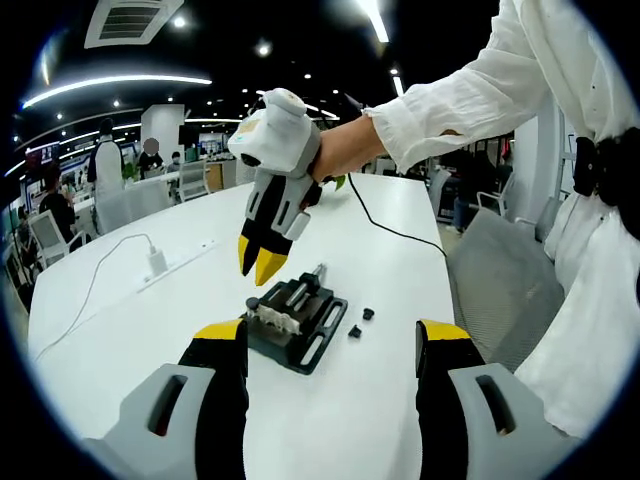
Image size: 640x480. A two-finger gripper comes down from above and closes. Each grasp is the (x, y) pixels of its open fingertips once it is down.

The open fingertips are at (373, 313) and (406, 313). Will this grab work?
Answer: No

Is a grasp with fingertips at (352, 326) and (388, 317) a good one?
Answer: No

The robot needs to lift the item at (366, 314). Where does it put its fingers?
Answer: [[355, 314], [379, 318]]

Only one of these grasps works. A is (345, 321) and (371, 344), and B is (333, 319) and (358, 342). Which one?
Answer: A

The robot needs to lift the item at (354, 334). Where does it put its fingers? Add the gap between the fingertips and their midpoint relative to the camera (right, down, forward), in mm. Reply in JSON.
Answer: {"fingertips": [[347, 327], [365, 340]], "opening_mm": 36, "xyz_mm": [41, 144, 277]}

